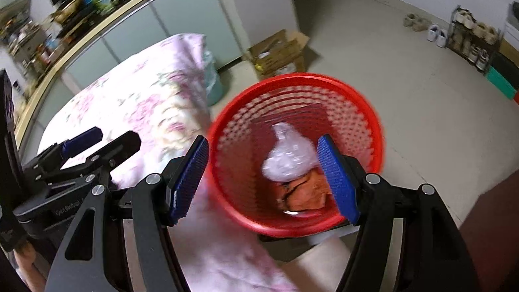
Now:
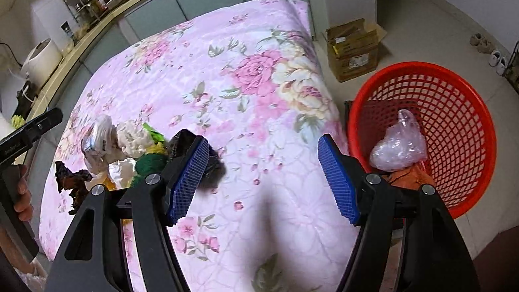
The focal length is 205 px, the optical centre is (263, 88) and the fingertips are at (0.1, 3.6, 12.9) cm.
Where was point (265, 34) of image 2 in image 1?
[154, 78]
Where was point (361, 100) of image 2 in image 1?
[219, 125]
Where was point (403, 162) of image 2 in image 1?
[294, 171]
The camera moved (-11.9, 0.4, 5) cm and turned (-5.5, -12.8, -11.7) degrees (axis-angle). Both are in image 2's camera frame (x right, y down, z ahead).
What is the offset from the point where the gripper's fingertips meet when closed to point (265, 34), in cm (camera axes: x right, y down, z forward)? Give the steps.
Same point in image 1: (154, 78)
Lens distortion: too large to triangulate
Depth by eye ≈ 33.4 cm
Right of the camera ≈ 0.4 cm
Down from the camera ≈ -9.1 cm
Offset = (right, down, depth) - fingertips = (0.4, -9.1, 33.4) - (0.1, 3.6, 12.9) = (0.3, -12.7, 20.5) cm
Between the fingers? no
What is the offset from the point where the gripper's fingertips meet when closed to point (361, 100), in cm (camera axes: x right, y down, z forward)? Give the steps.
Same point in image 1: (219, 125)
Lens distortion: too large to triangulate
Depth by eye ≈ 21.3 cm
Right of the camera ≈ 11.2 cm
Down from the camera ≈ 1.3 cm
Offset = (right, down, depth) - fingertips = (11.2, 1.3, 21.3) - (0.1, 3.6, 12.9) = (11.1, -2.3, 8.4) cm
Between the fingers? no
